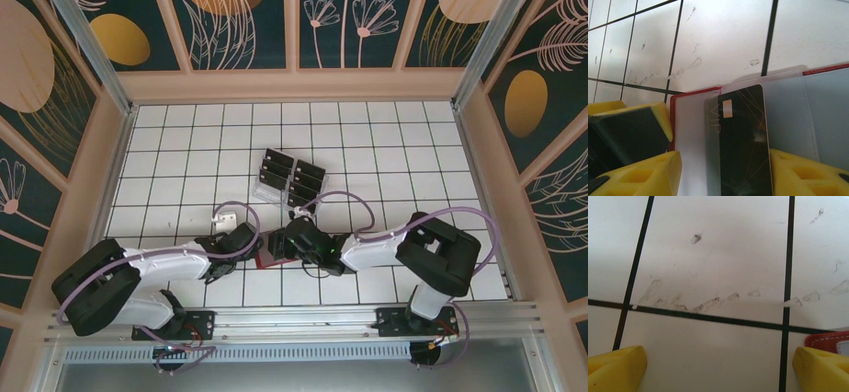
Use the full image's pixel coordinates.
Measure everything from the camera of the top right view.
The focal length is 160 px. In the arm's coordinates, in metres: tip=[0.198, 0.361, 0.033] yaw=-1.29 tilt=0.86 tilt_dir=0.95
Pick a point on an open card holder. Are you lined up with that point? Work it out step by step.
Open card holder: pixel (695, 135)
Where the gripper would land, going straight down: (729, 157)
Offset right in the image ≈ -0.042 m
Offset up in the image ≈ 0.012 m
Image right, in the arm's axes = (cos(yaw), sin(yaw)) = (cos(-1.29), sin(-1.29)) = (0.277, -0.961)
Image up, in the arm's axes = (-sin(yaw), cos(yaw)) = (0.961, 0.277)
Move = offset right × image right + offset up × image up = -0.042 × (0.277, -0.961) + 0.012 × (0.961, 0.277) = (0.000, 0.044) m
Target = tip + move = (0.198, 0.361) + (0.000, 0.044) = (0.198, 0.405) m
Length of the move = √(0.000² + 0.044²) = 0.044 m
Lined up (within 0.02 m)? 0.044 ≥ 0.02, so no
